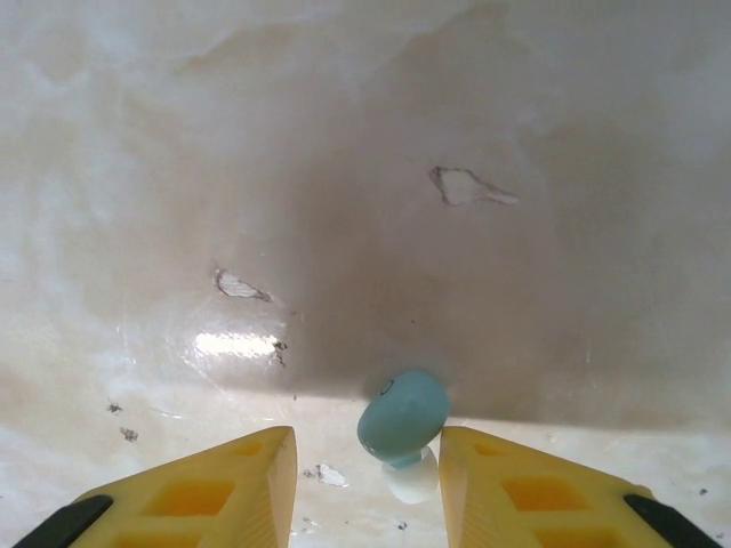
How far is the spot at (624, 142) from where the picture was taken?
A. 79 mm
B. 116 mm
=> A.
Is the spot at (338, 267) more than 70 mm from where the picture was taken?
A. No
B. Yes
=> B.
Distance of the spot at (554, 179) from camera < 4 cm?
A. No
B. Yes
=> A.
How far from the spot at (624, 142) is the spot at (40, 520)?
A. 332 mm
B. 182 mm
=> B.
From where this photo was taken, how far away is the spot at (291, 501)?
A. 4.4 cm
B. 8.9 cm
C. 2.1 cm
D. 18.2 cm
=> B.
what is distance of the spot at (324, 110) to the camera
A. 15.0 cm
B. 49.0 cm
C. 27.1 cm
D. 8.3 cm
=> D.
